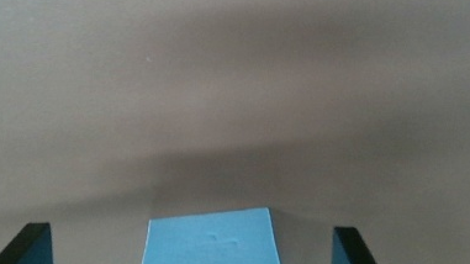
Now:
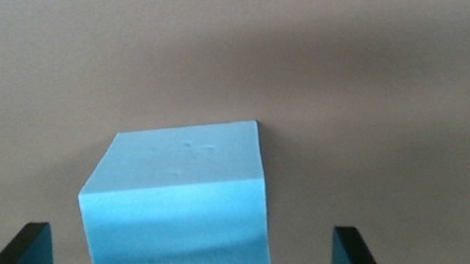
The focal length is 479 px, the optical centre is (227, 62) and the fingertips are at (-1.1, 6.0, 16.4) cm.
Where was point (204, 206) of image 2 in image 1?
out of view
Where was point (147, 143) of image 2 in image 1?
[179, 234]
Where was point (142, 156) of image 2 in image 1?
[177, 250]
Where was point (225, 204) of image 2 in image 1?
out of view
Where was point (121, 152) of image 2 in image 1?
[159, 246]
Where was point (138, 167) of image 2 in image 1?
out of view
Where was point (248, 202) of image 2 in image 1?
out of view
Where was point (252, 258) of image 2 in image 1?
out of view
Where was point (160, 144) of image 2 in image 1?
[191, 236]
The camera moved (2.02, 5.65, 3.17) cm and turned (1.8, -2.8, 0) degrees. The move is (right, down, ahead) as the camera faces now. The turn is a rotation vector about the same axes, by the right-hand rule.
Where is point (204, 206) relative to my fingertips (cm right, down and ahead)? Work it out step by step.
Same point in image 1: out of view, so can't triangulate
Depth by eye ≈ 15.3 cm
Right of the camera = (x - centre x) × depth / focal length = (204 - 227) × 15.3 / 479 = -0.7 cm
Down from the camera = (y - centre y) × depth / focal length = (206 - 62) × 15.3 / 479 = 4.6 cm
Offset = (right, down, depth) - fingertips = (-0.7, 4.6, 15.3) - (-1.1, 6.0, 16.4) = (0.4, -1.4, -1.1) cm
Between the fingers? maybe
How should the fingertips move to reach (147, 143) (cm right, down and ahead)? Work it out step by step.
Same point in image 1: (179, 234)
Lens distortion: small
With the camera's turn undone = (179, 234) rotated by (-1.8, 2.8, 0) degrees = (202, 251)
Parallax in y = 251 - 143 = 108 px
Pixels from centre = 251 - 62 = 189 px
Depth = (focal length × move down - pixels from centre × move ahead) / parallax = (479 × 5.65 - 189 × 3.17) / 108 = (2706.35 - 599.13) / 108 = 2107.22 / 108 = 19.5 cm
Right of the camera = (x - centre x) × depth / focal length = (147 - 227) × 19.5 / 479 = -3.3 cm
Down from the camera = (y - centre y) × depth / focal length = (143 - 62) × 19.5 / 479 = 3.3 cm
Offset = (right, down, depth) - fingertips = (-3.3, 3.3, 19.5) - (-1.1, 6.0, 16.4) = (-2.2, -2.7, 3.1) cm
Between the fingers? no
